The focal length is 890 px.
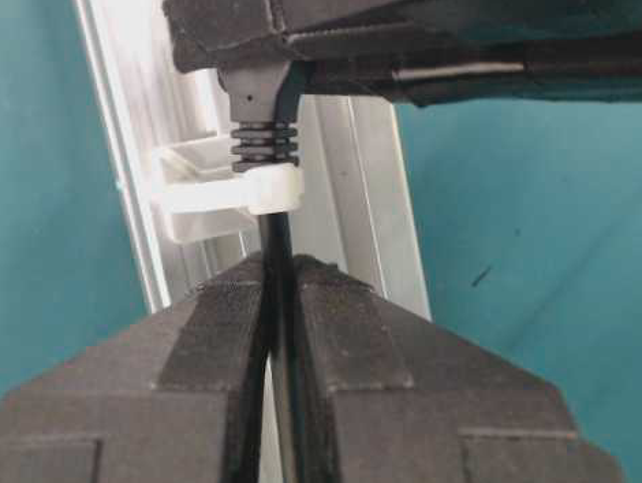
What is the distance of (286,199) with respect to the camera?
0.155m

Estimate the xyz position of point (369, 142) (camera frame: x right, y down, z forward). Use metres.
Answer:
(0.011, -0.021, 0.195)

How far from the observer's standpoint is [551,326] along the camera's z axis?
248 millimetres

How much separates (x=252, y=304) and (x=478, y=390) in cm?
4.6

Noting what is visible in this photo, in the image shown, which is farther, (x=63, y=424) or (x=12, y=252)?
(x=12, y=252)

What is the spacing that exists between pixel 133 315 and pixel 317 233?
48 mm

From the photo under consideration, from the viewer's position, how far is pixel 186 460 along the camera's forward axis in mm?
75

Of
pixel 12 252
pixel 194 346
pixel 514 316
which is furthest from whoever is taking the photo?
pixel 514 316

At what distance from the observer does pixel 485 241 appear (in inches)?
9.32

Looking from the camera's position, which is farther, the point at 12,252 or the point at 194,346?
the point at 12,252

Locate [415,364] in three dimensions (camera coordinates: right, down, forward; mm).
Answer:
(10, 13, 95)

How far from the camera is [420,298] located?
0.203 metres

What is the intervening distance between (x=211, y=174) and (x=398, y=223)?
49 mm

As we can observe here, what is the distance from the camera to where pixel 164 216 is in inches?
6.96

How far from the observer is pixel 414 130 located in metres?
0.224

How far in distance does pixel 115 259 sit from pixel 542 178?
11.4 cm

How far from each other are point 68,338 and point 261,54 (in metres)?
0.090

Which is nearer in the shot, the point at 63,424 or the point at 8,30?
the point at 63,424

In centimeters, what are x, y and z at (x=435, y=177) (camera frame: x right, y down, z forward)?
(2.9, -1.6, 22.8)

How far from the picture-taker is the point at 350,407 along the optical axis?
3.27 inches

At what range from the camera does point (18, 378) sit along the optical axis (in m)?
0.198

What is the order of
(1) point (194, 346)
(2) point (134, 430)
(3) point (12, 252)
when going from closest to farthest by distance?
(2) point (134, 430) < (1) point (194, 346) < (3) point (12, 252)

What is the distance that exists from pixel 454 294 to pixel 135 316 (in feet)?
0.275
